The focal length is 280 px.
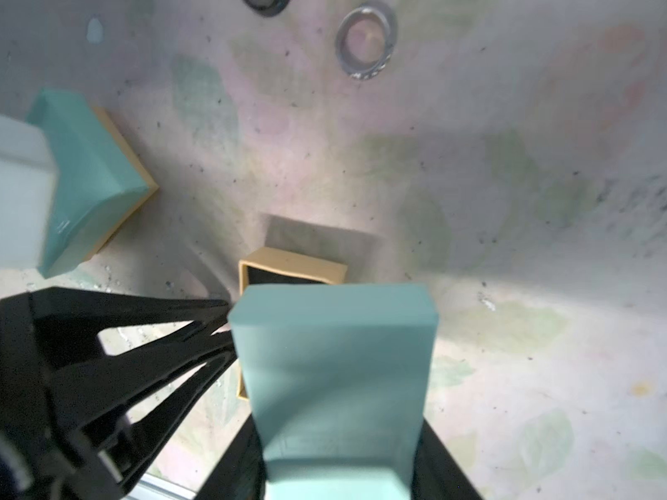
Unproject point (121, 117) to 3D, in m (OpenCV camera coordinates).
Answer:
(-0.115, -0.067, 0.152)

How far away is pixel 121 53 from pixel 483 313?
21.9cm

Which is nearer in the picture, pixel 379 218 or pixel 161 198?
pixel 379 218

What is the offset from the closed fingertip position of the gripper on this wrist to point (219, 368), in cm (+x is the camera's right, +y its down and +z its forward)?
(-5.7, 0.3, 4.6)

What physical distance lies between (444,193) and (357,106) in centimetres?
5.3

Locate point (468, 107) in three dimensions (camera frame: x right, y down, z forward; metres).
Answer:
(0.056, -0.055, 0.119)

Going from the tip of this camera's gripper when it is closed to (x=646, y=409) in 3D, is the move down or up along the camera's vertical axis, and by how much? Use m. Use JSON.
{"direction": "down", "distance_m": 0.019}

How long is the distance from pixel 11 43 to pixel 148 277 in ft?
0.45

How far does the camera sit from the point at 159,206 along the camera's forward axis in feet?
0.53

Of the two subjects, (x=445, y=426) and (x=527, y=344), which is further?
(x=445, y=426)

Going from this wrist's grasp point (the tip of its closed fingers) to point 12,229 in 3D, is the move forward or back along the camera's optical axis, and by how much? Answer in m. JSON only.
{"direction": "back", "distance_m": 0.033}

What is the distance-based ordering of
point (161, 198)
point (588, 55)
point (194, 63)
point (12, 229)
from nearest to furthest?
1. point (12, 229)
2. point (588, 55)
3. point (194, 63)
4. point (161, 198)

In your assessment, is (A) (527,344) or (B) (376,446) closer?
(B) (376,446)

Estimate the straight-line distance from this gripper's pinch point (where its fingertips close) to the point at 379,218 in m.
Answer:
0.09

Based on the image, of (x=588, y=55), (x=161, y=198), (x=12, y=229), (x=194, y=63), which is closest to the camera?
(x=12, y=229)

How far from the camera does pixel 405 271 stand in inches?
5.63

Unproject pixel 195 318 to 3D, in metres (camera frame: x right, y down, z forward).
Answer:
(-0.075, 0.035, 0.150)

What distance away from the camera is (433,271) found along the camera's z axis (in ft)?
0.46

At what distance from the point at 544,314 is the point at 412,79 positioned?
0.12 meters

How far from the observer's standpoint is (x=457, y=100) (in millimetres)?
119

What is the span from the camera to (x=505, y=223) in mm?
128

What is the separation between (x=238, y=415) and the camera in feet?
0.64

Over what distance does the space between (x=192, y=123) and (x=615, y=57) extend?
179 mm

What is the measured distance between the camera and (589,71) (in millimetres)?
109

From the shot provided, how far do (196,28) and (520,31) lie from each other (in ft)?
0.45

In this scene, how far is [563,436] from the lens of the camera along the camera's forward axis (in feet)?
0.49

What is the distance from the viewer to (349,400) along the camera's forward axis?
7.1 cm
